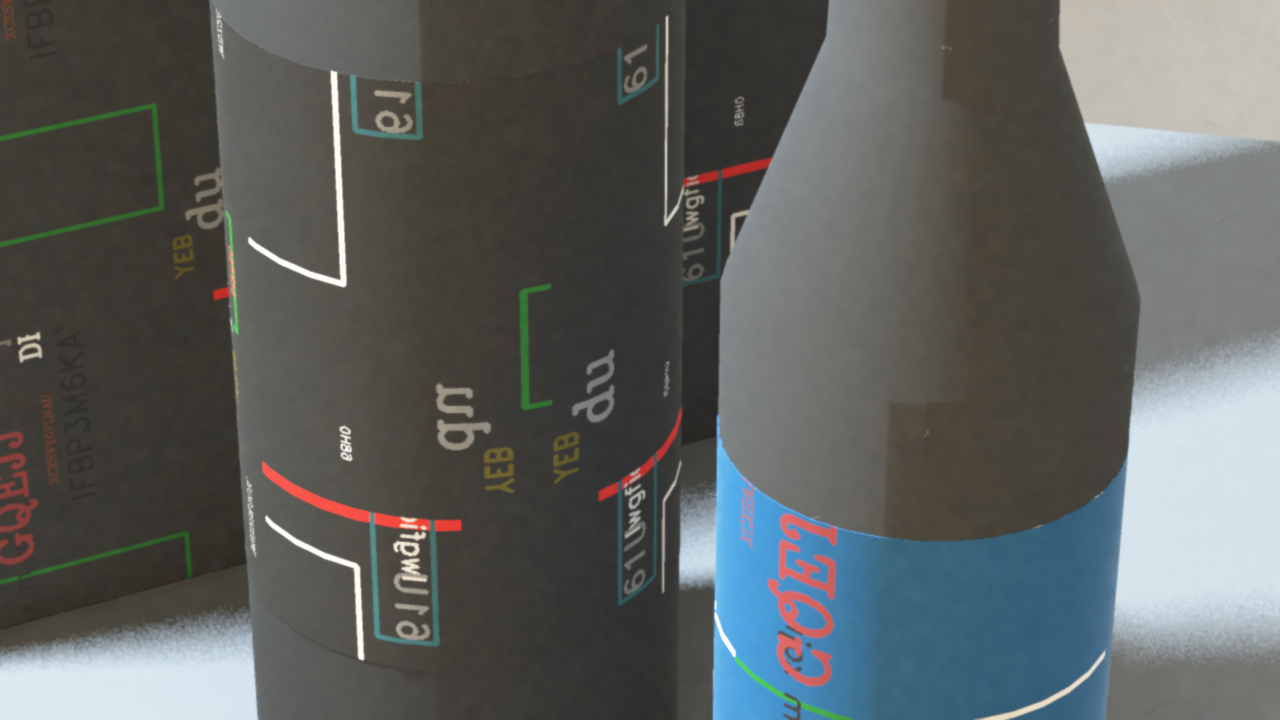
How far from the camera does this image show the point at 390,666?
1.993 feet

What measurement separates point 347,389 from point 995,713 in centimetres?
12.3

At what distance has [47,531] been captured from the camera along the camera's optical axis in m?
0.678

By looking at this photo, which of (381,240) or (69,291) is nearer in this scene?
(381,240)

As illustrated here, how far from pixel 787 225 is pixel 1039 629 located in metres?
0.070

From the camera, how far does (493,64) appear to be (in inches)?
21.59

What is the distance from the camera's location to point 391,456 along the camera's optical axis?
0.585 metres

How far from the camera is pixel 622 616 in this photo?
2.018 ft

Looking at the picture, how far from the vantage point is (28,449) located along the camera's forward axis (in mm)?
667

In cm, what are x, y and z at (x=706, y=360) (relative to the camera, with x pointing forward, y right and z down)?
(73.1, 1.3, 0.0)

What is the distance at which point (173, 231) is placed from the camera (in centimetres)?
65.9

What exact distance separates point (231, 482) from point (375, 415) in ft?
0.381

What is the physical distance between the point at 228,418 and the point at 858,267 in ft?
0.722

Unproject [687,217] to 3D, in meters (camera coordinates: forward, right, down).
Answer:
(0.711, 0.009, -0.028)

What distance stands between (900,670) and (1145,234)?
31.5 centimetres

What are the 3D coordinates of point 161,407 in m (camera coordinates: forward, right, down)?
(0.676, -0.089, 0.009)

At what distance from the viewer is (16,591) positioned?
681mm

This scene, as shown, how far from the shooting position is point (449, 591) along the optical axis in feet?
1.961

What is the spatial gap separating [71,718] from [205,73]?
4.72 inches
